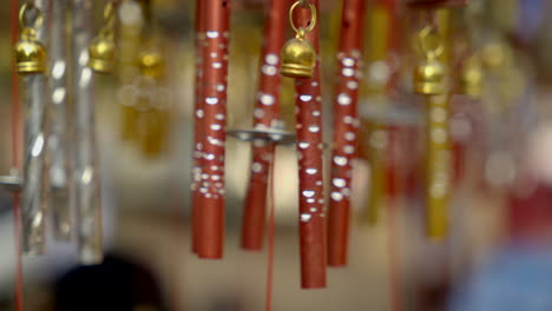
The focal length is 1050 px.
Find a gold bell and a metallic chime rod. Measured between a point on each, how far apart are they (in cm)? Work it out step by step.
Gold bell: at (299, 58), depth ≈ 39.6 cm
Metallic chime rod: at (435, 131), depth ≈ 53.5 cm
Difference across the image ≈ 7.6 cm
Depth difference = 53.5 - 39.6 = 13.9 cm
Total distance = √(difference across the image² + depth difference²) = √(7.6² + 13.9²) = 15.8 cm
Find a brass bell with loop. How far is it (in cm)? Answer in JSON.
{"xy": [429, 68], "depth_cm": 46.6}
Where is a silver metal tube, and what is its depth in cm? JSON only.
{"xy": [33, 166], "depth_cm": 43.0}
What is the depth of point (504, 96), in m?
0.681
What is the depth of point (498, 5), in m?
0.595
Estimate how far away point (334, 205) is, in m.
0.457
